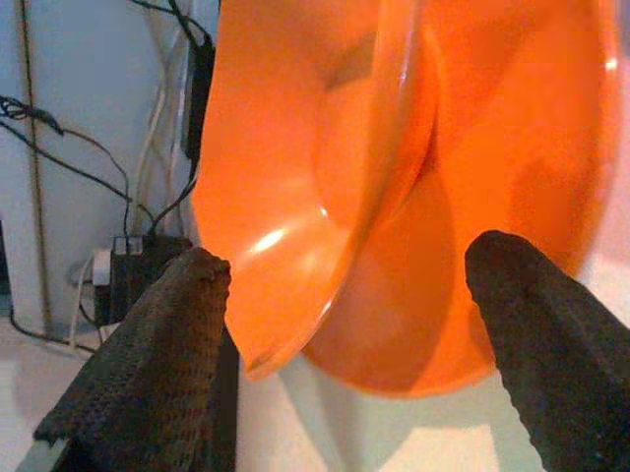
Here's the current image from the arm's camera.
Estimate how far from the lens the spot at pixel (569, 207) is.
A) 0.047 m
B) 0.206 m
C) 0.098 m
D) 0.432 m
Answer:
C
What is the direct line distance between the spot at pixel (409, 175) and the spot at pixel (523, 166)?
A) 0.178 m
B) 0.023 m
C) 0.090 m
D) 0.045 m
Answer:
D
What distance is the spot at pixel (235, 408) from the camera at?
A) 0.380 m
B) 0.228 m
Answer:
A
